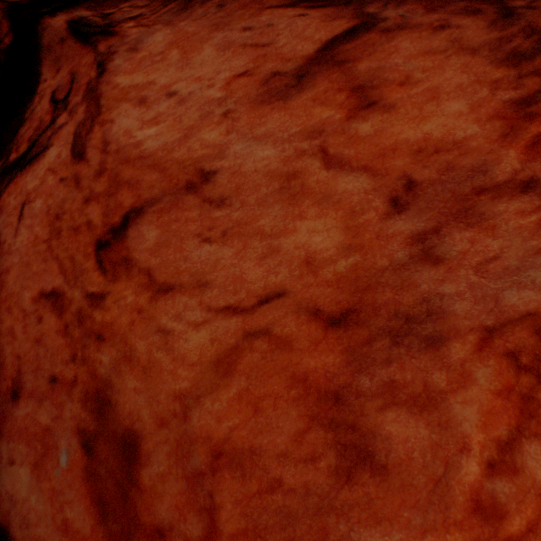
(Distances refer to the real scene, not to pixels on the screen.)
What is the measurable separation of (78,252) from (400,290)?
3.10 metres

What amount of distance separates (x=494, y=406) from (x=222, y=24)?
4558 millimetres

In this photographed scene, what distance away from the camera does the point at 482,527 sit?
1.42m

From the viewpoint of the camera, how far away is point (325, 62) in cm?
268

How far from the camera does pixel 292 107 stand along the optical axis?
259 cm

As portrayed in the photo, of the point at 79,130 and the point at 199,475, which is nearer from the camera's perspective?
the point at 199,475

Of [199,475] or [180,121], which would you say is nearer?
[199,475]

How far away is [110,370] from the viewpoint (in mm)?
2273

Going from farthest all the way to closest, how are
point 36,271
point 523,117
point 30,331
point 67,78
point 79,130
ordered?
1. point 67,78
2. point 79,130
3. point 36,271
4. point 30,331
5. point 523,117

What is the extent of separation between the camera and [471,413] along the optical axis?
4.98 ft

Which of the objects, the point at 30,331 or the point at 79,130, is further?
the point at 79,130

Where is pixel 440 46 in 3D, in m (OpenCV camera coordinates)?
(1.52, -1.99, 2.41)

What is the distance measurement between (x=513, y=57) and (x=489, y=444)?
114 inches

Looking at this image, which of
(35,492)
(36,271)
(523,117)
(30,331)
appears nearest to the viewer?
(523,117)

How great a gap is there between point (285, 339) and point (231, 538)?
1.18 metres

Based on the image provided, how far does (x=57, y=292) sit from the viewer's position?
282cm

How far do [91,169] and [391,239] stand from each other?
10.9 feet

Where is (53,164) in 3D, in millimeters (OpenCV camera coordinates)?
(-2834, -1386, 3535)

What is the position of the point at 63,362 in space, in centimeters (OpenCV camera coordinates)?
(-193, 86, 253)

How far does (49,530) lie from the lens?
212cm

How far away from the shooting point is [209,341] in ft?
6.61

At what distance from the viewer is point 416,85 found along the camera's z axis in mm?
2336

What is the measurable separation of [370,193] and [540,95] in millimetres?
1449
